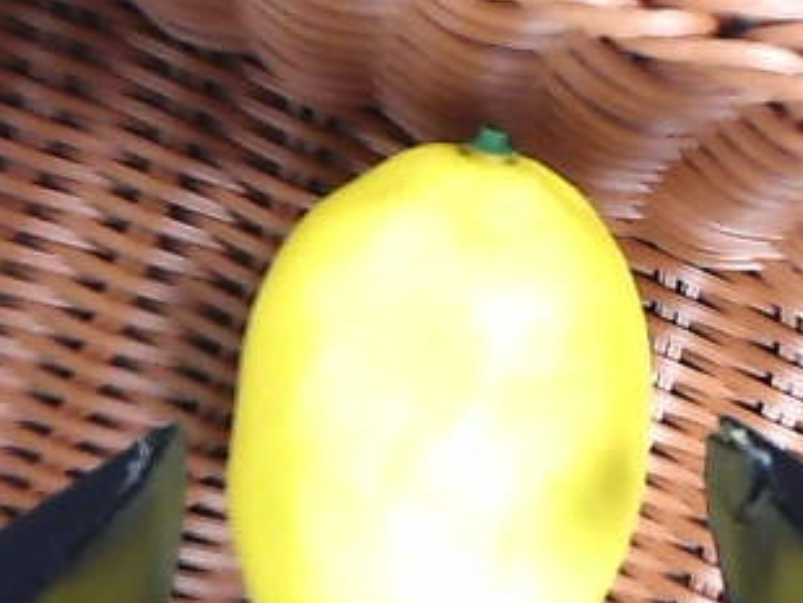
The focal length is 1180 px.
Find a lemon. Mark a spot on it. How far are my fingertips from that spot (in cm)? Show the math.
Where the fingertips would meet: at (447, 461), depth ≈ 13.3 cm
Lemon: at (435, 435), depth ≈ 14.1 cm
Ahead = object depth − fingertip depth = 14.1 − 13.3 = 0.8 cm
Right of the fingertips ≈ -0.1 cm
Down from the fingertips ≈ -0.1 cm
Straight-line distance = √(ahead² + right² + down²) = √(0.8² + (-0.1)² + (-0.1)²) = 0.8 cm
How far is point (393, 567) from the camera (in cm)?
14.3
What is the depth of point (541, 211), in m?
0.150
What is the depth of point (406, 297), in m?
0.143
